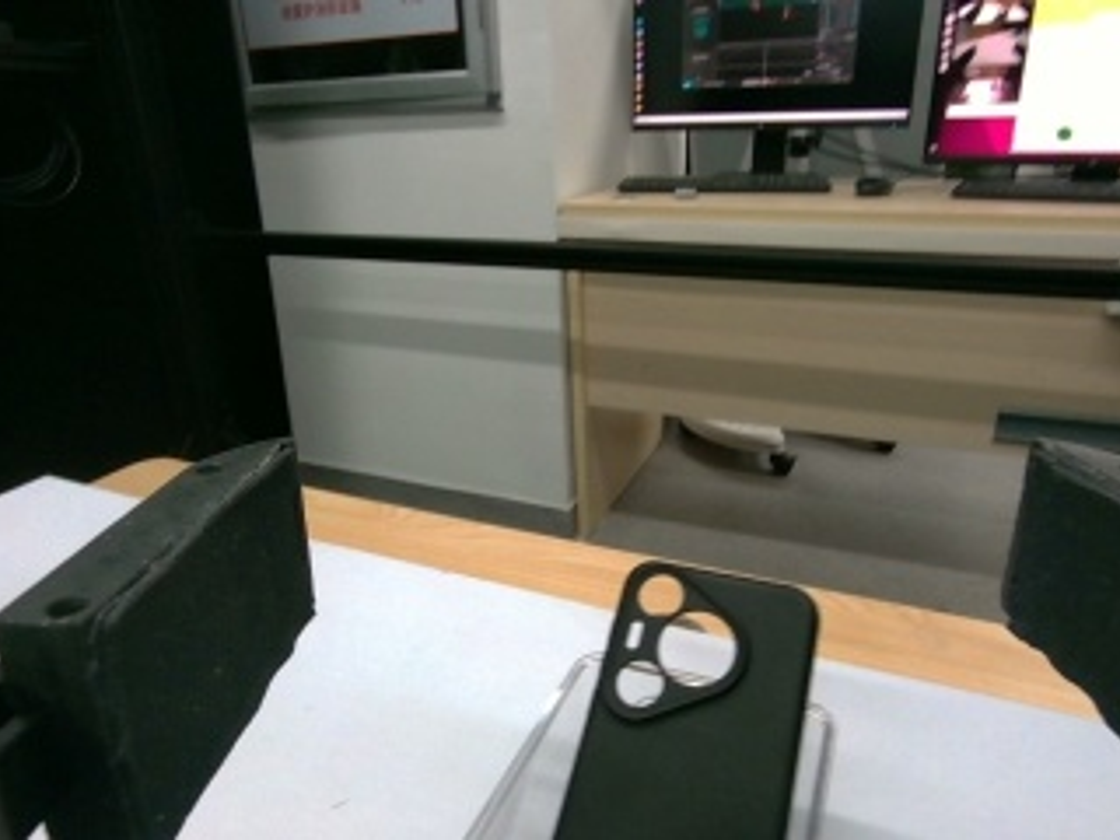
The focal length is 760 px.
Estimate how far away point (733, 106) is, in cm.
168.8
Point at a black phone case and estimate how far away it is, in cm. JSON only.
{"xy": [687, 761], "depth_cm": 26.5}
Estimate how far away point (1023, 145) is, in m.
1.463
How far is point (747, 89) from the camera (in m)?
1.665
